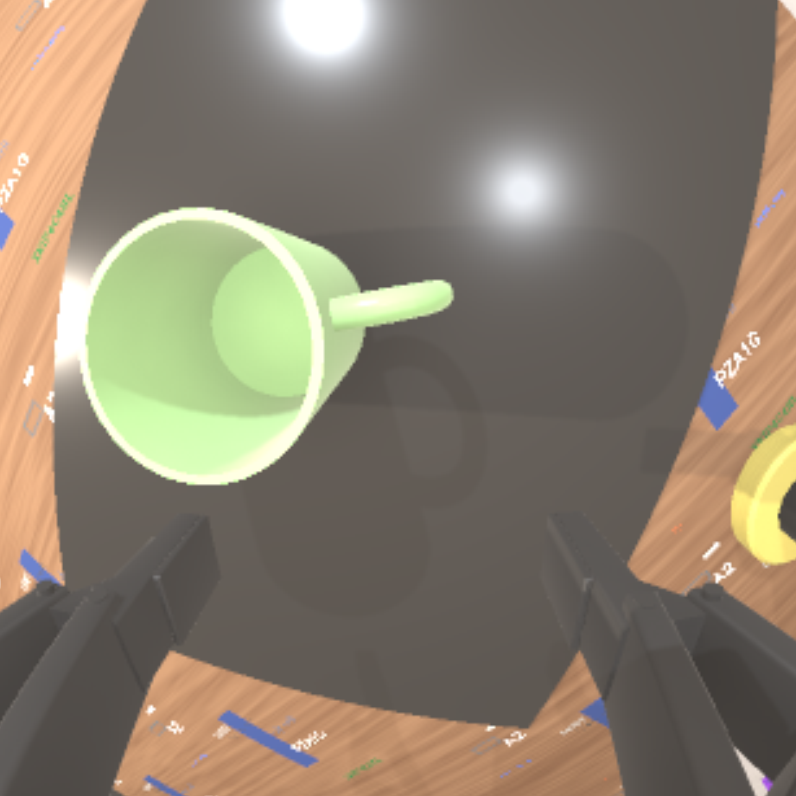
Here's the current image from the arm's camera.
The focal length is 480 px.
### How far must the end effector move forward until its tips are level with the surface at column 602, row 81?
4.5 inches or so.

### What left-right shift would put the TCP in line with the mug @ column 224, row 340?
My estimate is 3.2 inches to the left.

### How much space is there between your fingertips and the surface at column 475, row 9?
9.6 inches from the fingertips.

